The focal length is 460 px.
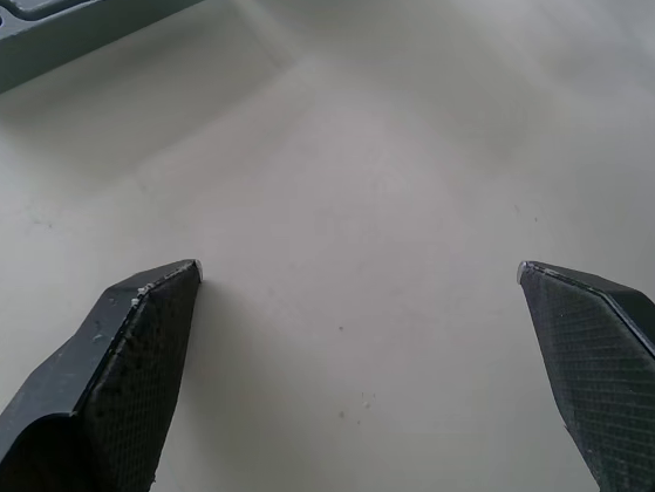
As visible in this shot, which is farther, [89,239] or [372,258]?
[372,258]

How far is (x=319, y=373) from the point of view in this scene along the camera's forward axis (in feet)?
0.344

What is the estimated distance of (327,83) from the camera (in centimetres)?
14.0

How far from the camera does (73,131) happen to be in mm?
104

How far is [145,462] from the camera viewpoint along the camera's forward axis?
69 mm

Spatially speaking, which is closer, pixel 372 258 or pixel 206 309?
pixel 206 309

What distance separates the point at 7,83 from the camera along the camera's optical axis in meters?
0.100

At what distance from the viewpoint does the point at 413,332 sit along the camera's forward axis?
0.386 feet

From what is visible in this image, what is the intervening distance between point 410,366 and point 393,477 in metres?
0.025

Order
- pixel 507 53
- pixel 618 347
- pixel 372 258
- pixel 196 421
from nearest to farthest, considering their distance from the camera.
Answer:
1. pixel 618 347
2. pixel 196 421
3. pixel 372 258
4. pixel 507 53

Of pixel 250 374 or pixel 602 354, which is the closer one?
pixel 602 354

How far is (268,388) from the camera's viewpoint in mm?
99

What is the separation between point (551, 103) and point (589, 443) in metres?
0.147

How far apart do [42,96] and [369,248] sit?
87mm

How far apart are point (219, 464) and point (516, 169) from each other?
0.130 m

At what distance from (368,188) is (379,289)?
30 mm

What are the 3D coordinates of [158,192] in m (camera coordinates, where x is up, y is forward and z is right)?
(0.012, 0.107, -0.040)

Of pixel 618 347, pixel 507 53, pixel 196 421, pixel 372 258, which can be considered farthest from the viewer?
pixel 507 53

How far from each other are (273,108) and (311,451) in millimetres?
89

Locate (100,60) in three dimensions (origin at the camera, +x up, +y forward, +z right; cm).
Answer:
(4.6, 11.2, -5.7)

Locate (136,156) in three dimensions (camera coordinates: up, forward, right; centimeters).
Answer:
(2.1, 10.8, -4.5)

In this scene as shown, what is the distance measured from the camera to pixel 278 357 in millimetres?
103

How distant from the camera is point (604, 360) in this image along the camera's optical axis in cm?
7.2
